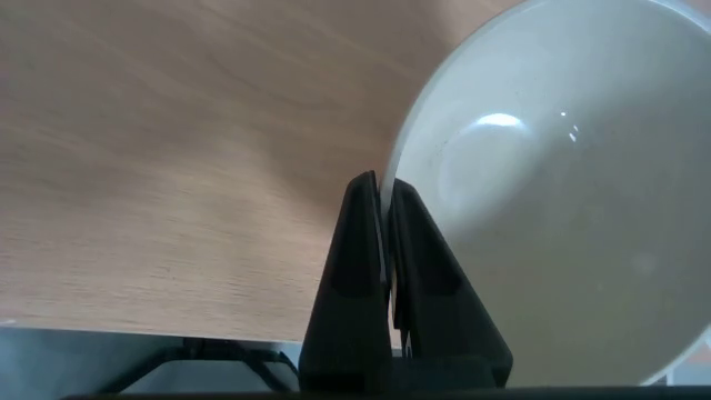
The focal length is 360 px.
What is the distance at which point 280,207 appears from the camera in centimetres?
14.1

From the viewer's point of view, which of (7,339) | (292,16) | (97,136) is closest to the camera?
(97,136)

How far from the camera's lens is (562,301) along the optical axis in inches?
6.06

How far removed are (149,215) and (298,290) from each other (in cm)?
6.1

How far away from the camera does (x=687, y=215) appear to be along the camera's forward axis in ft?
0.463

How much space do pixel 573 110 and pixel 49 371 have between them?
98.5cm

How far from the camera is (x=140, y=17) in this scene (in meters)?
0.118

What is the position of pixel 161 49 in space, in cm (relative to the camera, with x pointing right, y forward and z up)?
(-6.5, 12.1, 5.2)

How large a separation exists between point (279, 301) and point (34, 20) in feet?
0.383

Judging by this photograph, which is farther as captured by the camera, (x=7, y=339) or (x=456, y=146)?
(x=7, y=339)

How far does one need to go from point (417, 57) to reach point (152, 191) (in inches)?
5.49

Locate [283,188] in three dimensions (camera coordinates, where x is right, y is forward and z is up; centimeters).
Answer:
(-2.8, 14.3, 0.6)

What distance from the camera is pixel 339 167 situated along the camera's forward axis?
15.7cm

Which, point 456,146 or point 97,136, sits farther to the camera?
point 456,146

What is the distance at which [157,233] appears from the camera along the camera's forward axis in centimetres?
11.8

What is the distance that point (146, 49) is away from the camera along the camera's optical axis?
11.8cm

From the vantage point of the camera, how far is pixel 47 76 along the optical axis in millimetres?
104

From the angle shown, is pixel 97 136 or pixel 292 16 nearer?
pixel 97 136

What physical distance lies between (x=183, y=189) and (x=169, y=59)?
4.5cm

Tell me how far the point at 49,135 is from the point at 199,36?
0.188ft

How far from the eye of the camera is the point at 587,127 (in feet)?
0.512

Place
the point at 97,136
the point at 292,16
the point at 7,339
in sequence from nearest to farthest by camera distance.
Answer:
1. the point at 97,136
2. the point at 292,16
3. the point at 7,339

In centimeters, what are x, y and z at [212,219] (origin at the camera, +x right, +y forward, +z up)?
(-5.0, 12.7, -0.5)
